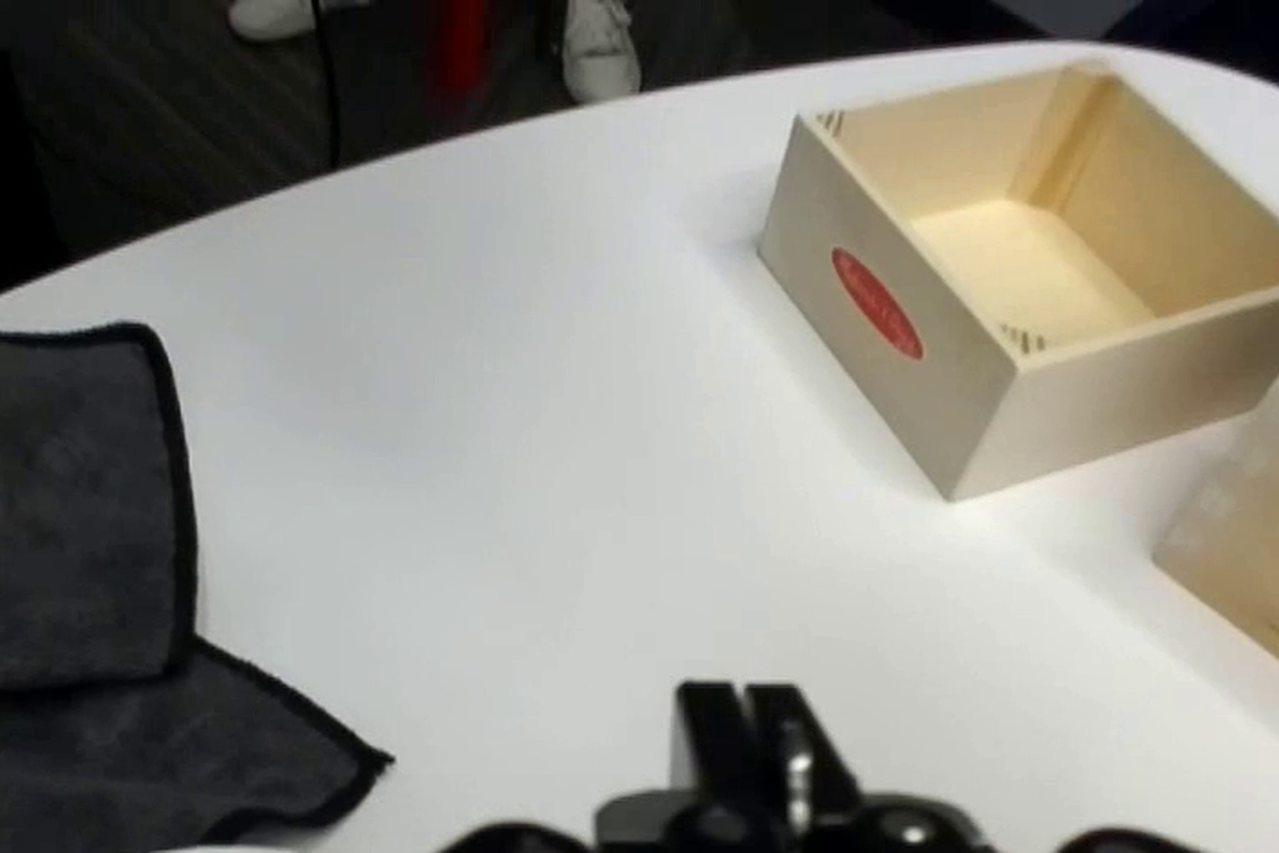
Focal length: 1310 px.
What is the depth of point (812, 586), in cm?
41.2
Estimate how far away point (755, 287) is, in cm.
48.8
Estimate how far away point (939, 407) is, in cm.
42.5
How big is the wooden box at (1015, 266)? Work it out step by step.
True span ≈ 14.9 cm
Endpoints: (816, 329), (1249, 194)
Span in pixels = √((1249 - 816)² + (329 - 194)²) = 454 px
